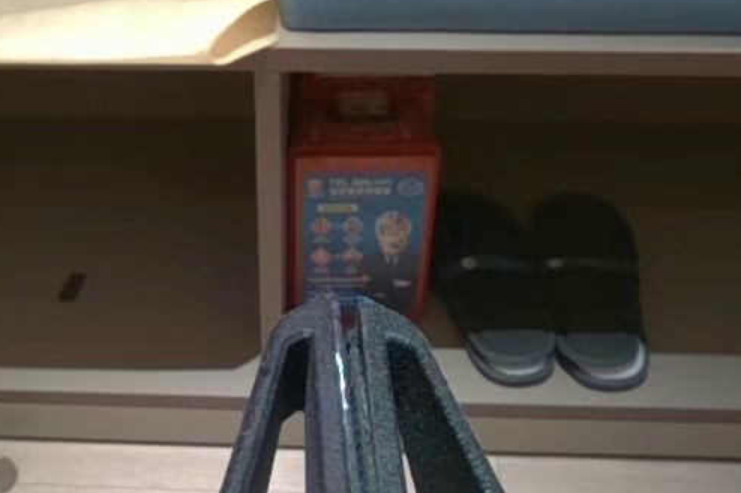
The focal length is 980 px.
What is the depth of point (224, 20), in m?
0.662
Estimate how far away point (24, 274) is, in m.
1.062
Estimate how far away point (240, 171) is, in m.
1.173
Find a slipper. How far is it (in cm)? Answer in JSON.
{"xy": [485, 270], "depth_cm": 99.7}
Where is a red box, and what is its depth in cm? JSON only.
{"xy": [365, 155], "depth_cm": 87.3}
